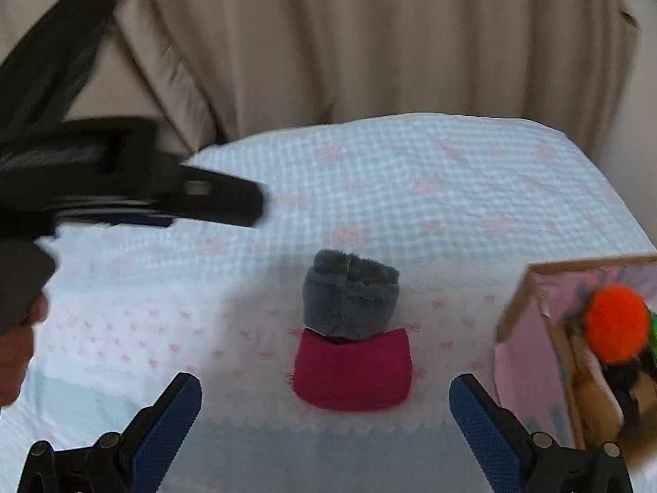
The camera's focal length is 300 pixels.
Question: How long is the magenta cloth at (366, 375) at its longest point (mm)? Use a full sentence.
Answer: The real-world length of the magenta cloth at (366, 375) comes to approximately 103 mm.

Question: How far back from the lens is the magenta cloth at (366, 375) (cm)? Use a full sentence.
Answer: From the viewpoint of this photo, the magenta cloth at (366, 375) is 24 cm away.

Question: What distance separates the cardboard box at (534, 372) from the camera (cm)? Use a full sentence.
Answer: From where the picture was taken, the cardboard box at (534, 372) is about 19 cm away.

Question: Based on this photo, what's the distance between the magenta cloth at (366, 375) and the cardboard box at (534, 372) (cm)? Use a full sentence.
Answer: Going straight from the magenta cloth at (366, 375) to the cardboard box at (534, 372) covers 15 cm.

